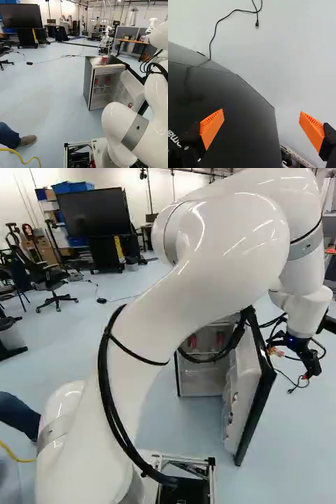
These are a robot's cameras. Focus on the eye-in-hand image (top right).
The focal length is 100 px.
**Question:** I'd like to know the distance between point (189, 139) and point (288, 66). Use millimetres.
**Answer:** Estimated: 849 millimetres.

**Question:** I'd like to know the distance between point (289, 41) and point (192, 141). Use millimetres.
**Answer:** Estimated: 924 millimetres.

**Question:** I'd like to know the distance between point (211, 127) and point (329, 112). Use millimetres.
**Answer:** Estimated: 983 millimetres.

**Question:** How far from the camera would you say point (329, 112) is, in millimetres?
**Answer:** It's 756 millimetres away.

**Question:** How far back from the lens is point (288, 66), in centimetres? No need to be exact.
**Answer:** The depth is 83 centimetres.

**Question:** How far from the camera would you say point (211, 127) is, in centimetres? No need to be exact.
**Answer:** I'd estimate 14 centimetres.

